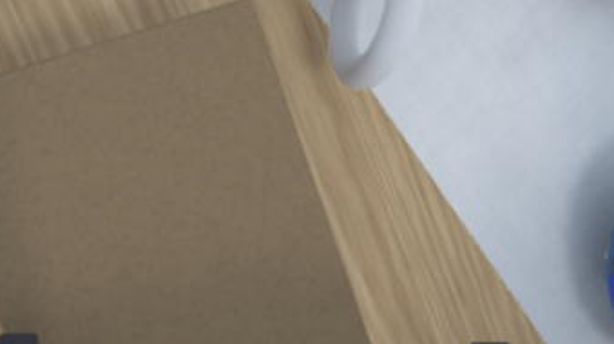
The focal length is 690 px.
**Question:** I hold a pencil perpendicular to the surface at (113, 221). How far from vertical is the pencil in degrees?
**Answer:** 0°.

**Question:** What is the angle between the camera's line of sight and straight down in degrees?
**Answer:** 23°.

